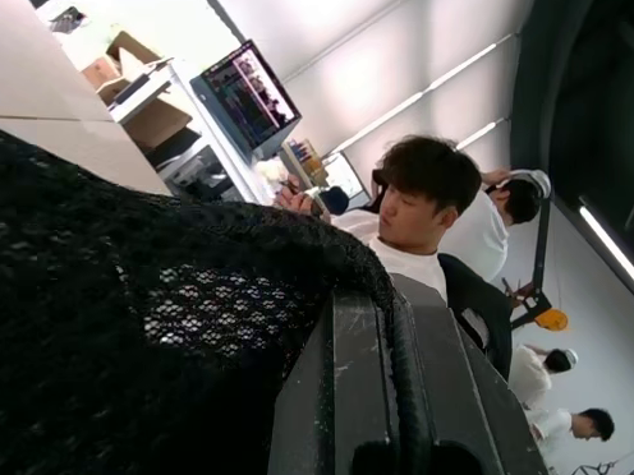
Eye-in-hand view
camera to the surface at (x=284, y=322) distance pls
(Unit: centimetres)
about 9.6 centimetres
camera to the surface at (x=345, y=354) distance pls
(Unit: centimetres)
about 6.9 centimetres
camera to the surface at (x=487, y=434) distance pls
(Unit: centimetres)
about 6.1 centimetres
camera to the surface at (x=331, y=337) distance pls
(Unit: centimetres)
about 7.2 centimetres
